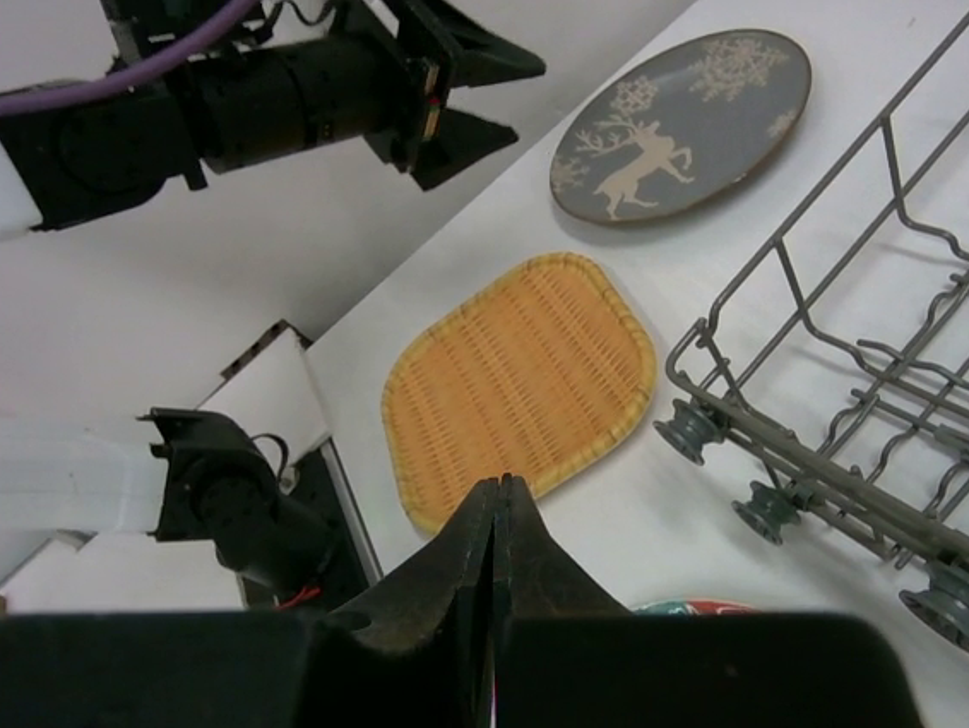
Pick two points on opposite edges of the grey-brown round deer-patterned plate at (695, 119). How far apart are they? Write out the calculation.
Physical size ≈ 21.1 cm
Edges: (553, 191), (809, 64)
Apparent size = √((809 − 553)² + (191 − 64)²) = 286 px
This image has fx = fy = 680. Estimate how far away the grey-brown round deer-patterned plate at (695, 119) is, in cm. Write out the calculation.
Distance from the camera = focal length × physical size / apparent size = 680 × 21.1 / 286 = 50.2 cm
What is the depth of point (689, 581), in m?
0.351
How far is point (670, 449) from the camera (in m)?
0.399
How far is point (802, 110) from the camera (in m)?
0.466
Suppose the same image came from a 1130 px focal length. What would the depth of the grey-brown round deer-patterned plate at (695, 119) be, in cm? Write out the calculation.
Distance from the camera = focal length × physical size / apparent size = 1130 × 21.1 / 286 = 83.4 cm
